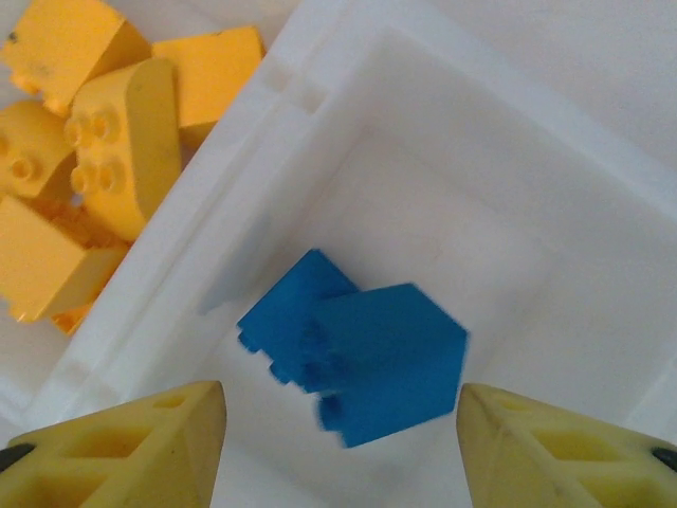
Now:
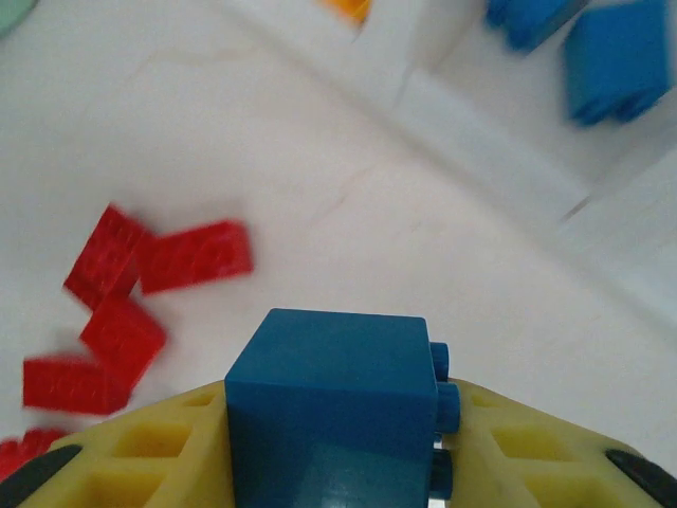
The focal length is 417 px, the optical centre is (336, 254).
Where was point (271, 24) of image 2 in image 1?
out of view
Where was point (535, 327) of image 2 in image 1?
out of view
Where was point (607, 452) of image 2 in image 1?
on the gripper
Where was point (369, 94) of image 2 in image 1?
hidden
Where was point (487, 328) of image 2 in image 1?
out of view
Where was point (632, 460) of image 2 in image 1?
on the gripper
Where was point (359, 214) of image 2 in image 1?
out of view
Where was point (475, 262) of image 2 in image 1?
out of view
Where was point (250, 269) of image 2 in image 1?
out of view
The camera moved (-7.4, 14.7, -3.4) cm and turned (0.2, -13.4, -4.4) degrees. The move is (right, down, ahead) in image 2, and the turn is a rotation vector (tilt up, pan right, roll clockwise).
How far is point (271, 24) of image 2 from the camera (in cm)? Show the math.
Same point in image 1: out of view, so can't triangulate
Estimated depth ≈ 20.8 cm
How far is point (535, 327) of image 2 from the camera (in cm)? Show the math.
Same point in image 1: out of view, so can't triangulate
Estimated depth ≈ 20.9 cm
